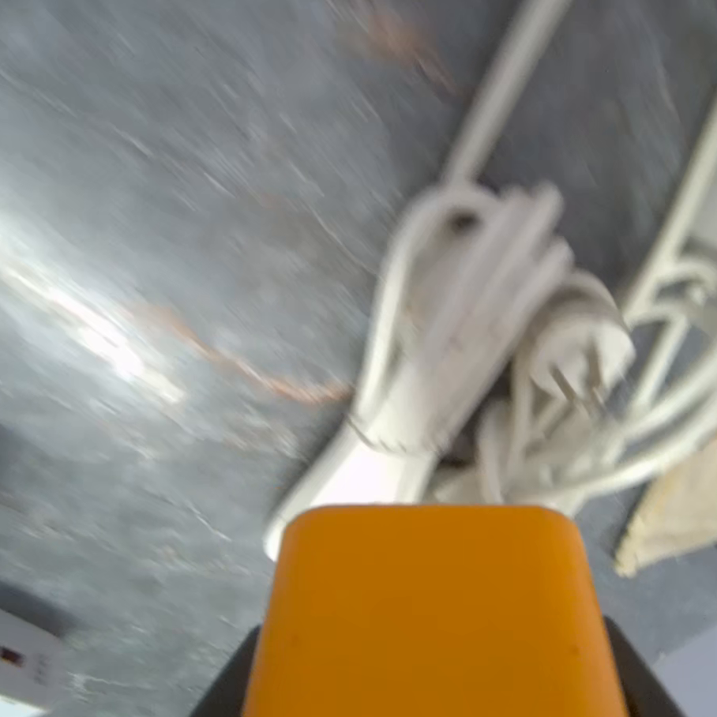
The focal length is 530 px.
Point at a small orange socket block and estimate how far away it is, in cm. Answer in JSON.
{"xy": [436, 706], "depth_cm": 6.1}
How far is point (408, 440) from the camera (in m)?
0.189
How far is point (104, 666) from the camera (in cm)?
25.4
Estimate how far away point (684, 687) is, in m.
0.610
